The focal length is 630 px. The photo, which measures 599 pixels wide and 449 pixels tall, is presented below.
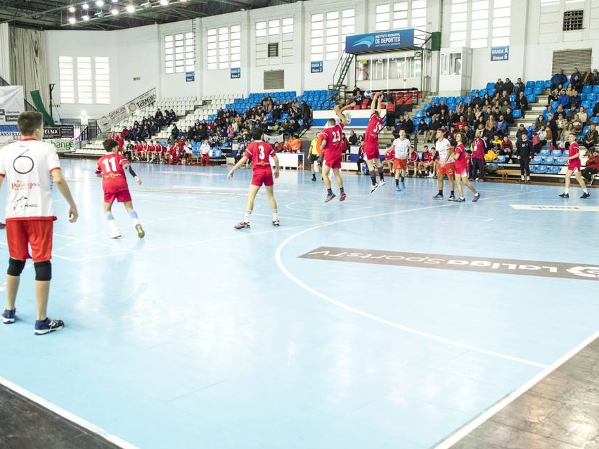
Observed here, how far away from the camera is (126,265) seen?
8058 mm

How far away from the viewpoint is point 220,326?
18.1 ft

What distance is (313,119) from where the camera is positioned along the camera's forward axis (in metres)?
32.3

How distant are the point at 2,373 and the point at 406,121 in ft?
82.5

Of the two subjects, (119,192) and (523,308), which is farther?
(119,192)

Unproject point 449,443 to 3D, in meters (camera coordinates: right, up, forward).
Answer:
(0.80, -1.17, 3.33)

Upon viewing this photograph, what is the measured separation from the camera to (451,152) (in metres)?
15.7

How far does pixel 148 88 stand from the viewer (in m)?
44.4

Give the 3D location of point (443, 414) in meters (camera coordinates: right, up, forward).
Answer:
(0.86, -1.13, 3.71)

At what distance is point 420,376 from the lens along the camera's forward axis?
170 inches

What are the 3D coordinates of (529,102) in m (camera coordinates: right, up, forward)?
(10.00, 5.29, 27.46)

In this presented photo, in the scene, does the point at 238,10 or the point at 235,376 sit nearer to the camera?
the point at 235,376

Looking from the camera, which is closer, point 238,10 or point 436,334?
point 436,334

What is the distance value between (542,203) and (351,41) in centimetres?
1849

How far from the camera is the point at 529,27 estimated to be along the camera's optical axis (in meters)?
28.5

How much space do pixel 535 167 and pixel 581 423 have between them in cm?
2160

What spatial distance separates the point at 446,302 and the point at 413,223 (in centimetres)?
567

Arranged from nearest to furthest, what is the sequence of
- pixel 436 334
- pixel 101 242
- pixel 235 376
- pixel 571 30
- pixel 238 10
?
pixel 235 376 → pixel 436 334 → pixel 101 242 → pixel 571 30 → pixel 238 10

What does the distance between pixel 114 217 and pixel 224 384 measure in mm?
9178

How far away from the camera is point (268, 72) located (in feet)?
125

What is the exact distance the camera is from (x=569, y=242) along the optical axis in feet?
32.2

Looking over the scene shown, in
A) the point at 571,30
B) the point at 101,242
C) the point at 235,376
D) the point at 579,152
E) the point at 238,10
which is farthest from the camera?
the point at 238,10

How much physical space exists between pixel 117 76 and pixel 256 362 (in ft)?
145
